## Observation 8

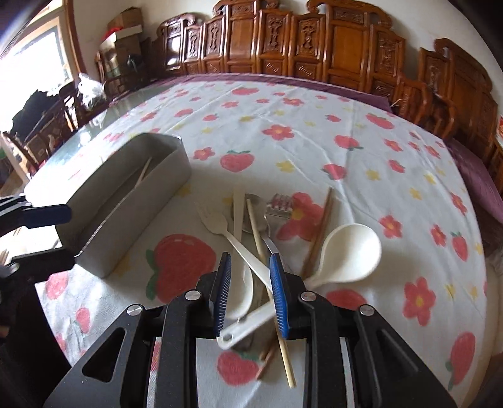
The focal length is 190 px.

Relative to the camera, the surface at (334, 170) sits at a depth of 253 mm.
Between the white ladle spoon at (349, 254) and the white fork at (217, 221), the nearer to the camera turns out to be the white ladle spoon.
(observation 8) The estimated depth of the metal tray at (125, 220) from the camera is 180 mm.
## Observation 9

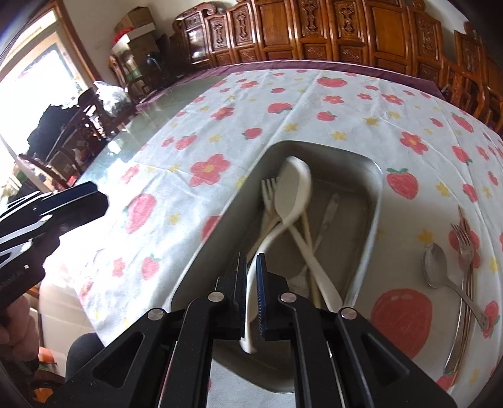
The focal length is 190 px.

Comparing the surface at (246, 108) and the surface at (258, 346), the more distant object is the surface at (246, 108).
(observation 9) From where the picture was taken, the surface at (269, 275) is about 99 mm away.
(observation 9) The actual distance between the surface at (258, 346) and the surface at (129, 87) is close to 1780 mm.
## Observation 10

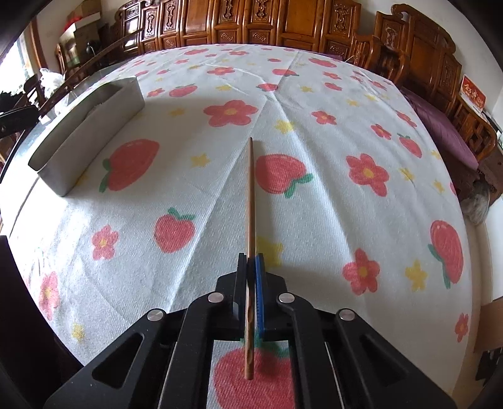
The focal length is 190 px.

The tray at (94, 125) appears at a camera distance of 167 mm.
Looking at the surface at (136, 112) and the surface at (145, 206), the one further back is the surface at (136, 112).
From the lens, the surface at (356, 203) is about 155 mm away.
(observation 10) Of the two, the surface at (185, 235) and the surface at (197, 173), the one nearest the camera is the surface at (185, 235).
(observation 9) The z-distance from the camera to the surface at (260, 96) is 397 mm.
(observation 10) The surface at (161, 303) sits 113 mm from the camera.
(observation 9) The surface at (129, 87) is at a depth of 1095 mm.
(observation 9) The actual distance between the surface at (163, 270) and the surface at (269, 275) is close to 163 mm.
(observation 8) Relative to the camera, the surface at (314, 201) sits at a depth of 221 mm.
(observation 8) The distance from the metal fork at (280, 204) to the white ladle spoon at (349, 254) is 91 mm.
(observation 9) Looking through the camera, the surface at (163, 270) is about 209 mm away.
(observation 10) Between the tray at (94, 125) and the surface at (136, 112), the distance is 82 mm.
